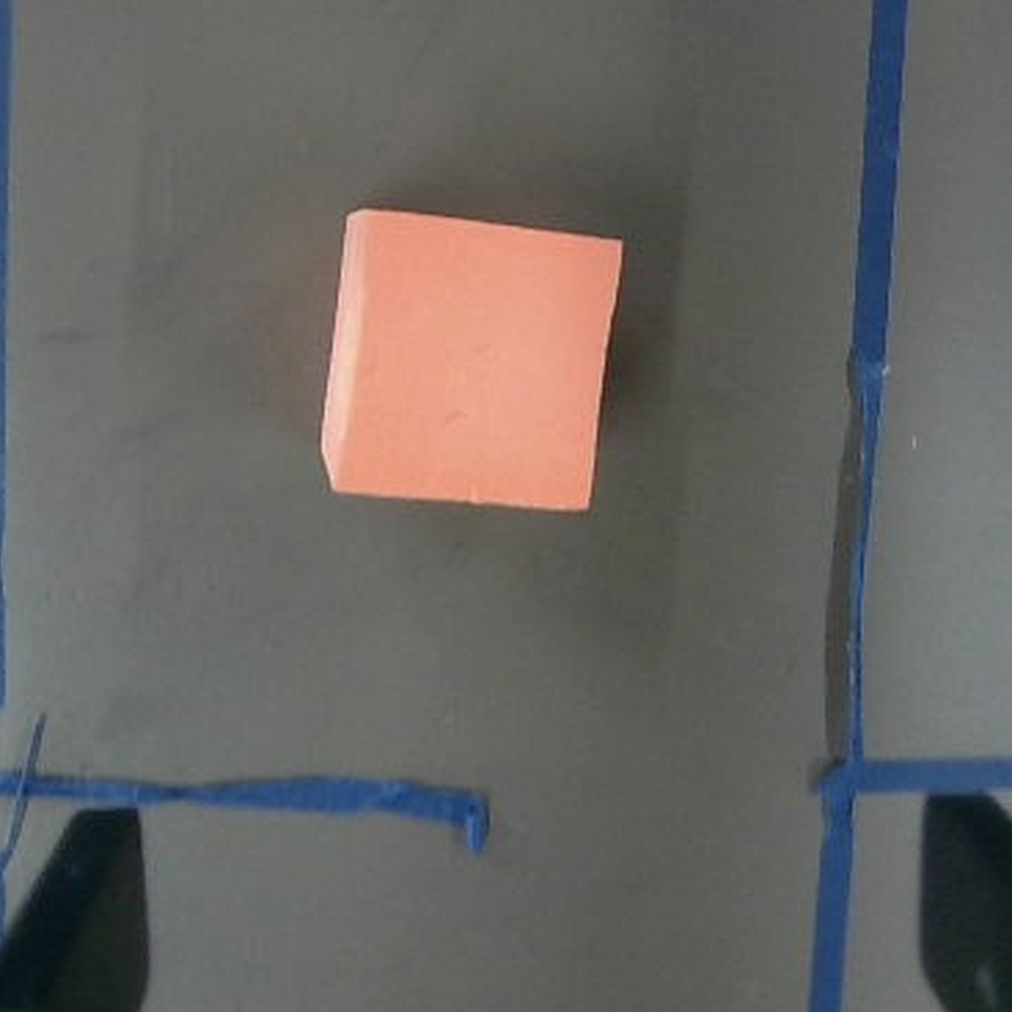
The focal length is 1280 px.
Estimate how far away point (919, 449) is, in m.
0.359
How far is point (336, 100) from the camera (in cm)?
33.0
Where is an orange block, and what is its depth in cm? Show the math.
Pixel: (468, 345)
Opposite edges: (452, 500), (486, 224)
Span in pixels = sqrt((486 - 452)^2 + (500 - 224)^2) = 278 px
Physical span ≈ 6.1 cm
Distance from the camera = focal length * physical span / span in pixels = 1280 * 6.1 / 278 = 28.1 cm
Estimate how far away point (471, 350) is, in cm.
28.1
